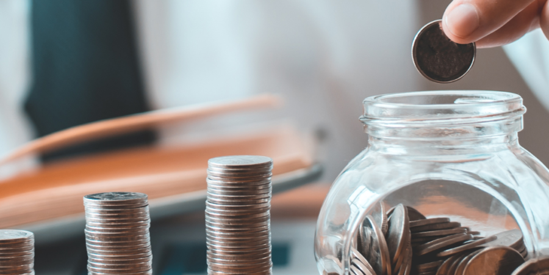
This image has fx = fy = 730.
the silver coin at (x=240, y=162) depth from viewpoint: 29.9 cm.
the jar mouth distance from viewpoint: 25.2 cm.
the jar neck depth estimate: 25.7 cm.
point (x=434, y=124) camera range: 25.2 cm.
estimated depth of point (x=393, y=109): 25.9 cm.
